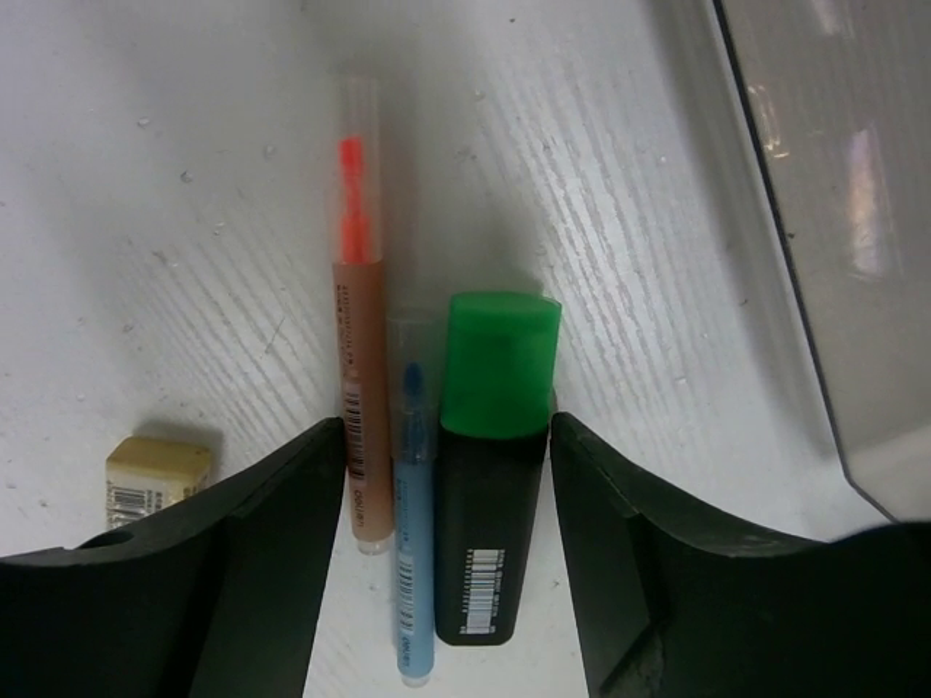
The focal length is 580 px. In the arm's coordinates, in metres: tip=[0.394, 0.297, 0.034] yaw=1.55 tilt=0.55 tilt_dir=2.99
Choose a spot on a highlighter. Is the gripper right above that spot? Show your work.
Highlighter: pixel (502, 335)
Going straight down, the gripper lands at: (448, 427)
Error right in the picture: about 0.012 m
Error up in the picture: about 0.028 m
Picture right, in the arm's axes = (cos(yaw), sin(yaw)) = (cos(1.55), sin(1.55)) = (0.021, 1.000)
Picture up, in the arm's axes = (-sin(yaw), cos(yaw)) = (-1.000, 0.021)
Move = error right * picture right + error up * picture up = 0.012 * (0.021, 1.000) + 0.028 * (-1.000, 0.021) = (-0.028, 0.013) m
New position = tip + move = (0.394, 0.297) + (-0.028, 0.013) = (0.366, 0.310) m
Distance to move = sqrt((-0.028)^2 + 0.013^2) = 0.031 m
Lined up (within 0.02 m)? 0.031 >= 0.02, so no
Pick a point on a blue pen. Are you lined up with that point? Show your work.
Blue pen: pixel (415, 348)
Going straight down, the gripper lands at: (448, 427)
Error right in the picture: about -0.007 m
Error up in the picture: about 0.022 m
Picture right, in the arm's axes = (cos(yaw), sin(yaw)) = (cos(1.55), sin(1.55)) = (0.021, 1.000)
Picture up, in the arm's axes = (-sin(yaw), cos(yaw)) = (-1.000, 0.021)
Move = error right * picture right + error up * picture up = -0.007 * (0.021, 1.000) + 0.022 * (-1.000, 0.021) = (-0.022, -0.007) m
New position = tip + move = (0.394, 0.297) + (-0.022, -0.007) = (0.372, 0.290) m
Distance to move = sqrt((-0.022)^2 + (-0.007)^2) = 0.023 m
Lined up (within 0.02 m)? 0.023 >= 0.02, so no
